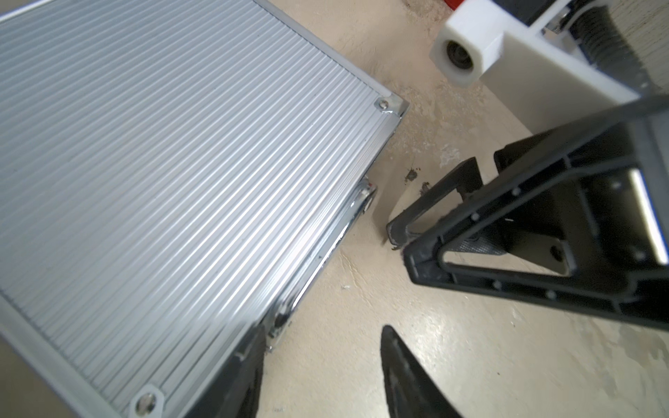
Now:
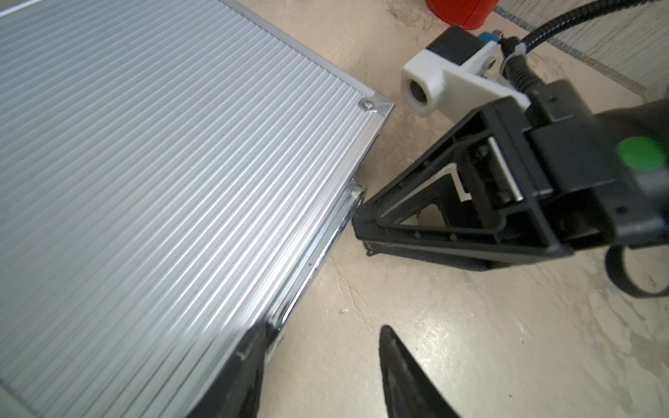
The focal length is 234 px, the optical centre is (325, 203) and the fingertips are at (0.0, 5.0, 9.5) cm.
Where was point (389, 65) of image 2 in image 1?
[400, 55]
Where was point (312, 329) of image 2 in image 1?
[315, 301]
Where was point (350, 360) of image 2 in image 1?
[349, 332]
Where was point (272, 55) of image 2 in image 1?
[286, 48]
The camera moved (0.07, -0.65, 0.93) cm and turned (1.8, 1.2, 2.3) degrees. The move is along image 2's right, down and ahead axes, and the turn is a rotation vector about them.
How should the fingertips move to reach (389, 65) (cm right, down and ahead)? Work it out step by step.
In image 1: (400, 55)
Lens distortion: small
Corrected for the turn = (400, 55) rotated by (-1.8, -1.2, -2.3) degrees = (388, 63)
Disparity in y = 63 − 65 = -2 px, too small to triangulate
Depth ≈ 25.1 cm
Right of the camera ≈ 6.9 cm
Down from the camera ≈ -13.9 cm
Offset = (right, down, depth) − fingertips = (6.9, -13.9, 25.1) − (0.0, 5.0, 9.5) = (6.9, -18.9, 15.6) cm
Between the fingers? no
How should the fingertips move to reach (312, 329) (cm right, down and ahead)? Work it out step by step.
In image 1: (315, 301)
Lens distortion: small, but non-square pixels can throw off triangulation
Depth ≈ 14.7 cm
Right of the camera ≈ -0.8 cm
Down from the camera ≈ 7.4 cm
Offset = (right, down, depth) − fingertips = (-0.8, 7.4, 14.7) − (0.0, 5.0, 9.5) = (-0.8, 2.4, 5.2) cm
Between the fingers? no
